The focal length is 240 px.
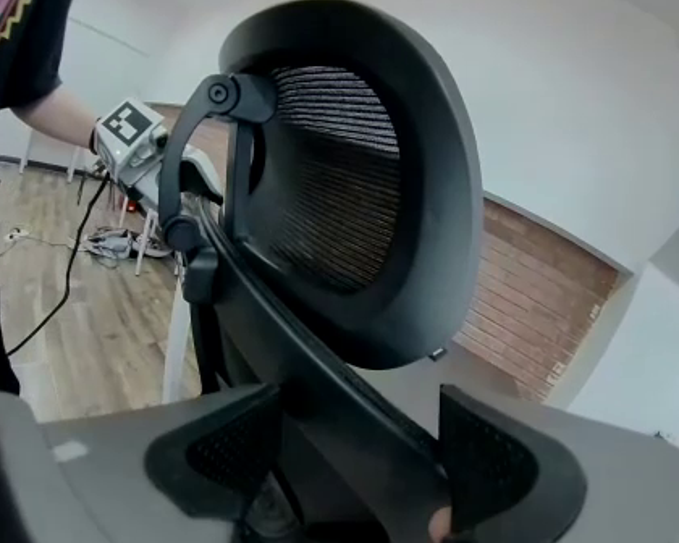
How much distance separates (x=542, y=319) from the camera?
84.2 cm

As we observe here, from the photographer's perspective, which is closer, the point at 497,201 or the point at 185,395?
the point at 497,201

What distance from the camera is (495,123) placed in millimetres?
848

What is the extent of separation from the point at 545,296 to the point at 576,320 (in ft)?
0.609

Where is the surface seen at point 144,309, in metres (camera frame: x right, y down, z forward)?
(-1.297, 0.252, 1.395)

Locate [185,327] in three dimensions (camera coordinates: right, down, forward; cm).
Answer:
(-55.5, 19.9, 79.5)

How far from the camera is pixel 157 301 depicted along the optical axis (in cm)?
151.7

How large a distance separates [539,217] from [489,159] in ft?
1.073

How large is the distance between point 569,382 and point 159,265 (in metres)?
2.811

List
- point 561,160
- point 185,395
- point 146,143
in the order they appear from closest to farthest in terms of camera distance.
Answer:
1. point 146,143
2. point 561,160
3. point 185,395

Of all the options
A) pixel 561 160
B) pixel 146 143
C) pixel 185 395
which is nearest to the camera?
pixel 146 143

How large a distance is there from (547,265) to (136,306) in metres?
2.317

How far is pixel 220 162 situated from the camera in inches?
73.67

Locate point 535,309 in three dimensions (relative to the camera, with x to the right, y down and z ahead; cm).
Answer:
(84.3, 16.8, 85.6)

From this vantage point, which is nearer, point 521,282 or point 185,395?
point 521,282

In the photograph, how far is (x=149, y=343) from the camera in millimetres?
1195

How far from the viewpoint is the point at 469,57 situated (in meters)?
0.869

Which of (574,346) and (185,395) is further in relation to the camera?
(185,395)

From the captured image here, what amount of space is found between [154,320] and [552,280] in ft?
7.113

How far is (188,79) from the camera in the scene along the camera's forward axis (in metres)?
2.184

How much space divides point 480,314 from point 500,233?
37.1 centimetres

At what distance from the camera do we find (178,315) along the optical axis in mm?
766

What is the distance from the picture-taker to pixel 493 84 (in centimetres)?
83.0
